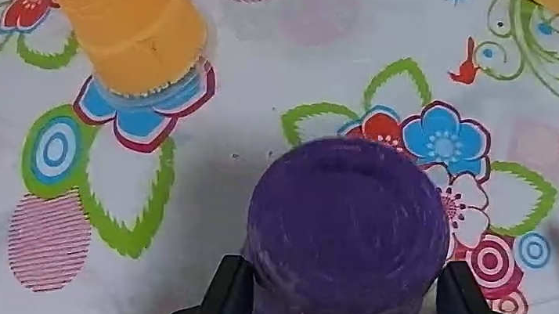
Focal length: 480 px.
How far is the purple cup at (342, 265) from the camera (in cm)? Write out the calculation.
Real span ≈ 4.8 cm
Edges: (244, 255), (436, 276)
Apparent span = √((436 − 244)² + (276 − 255)²) = 193 px
Depth = focal length × real span / apparent span = 480 × 4.8 / 193 = 11.9 cm
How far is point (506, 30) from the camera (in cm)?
25.2
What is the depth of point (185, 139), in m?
0.234
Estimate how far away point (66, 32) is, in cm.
27.9
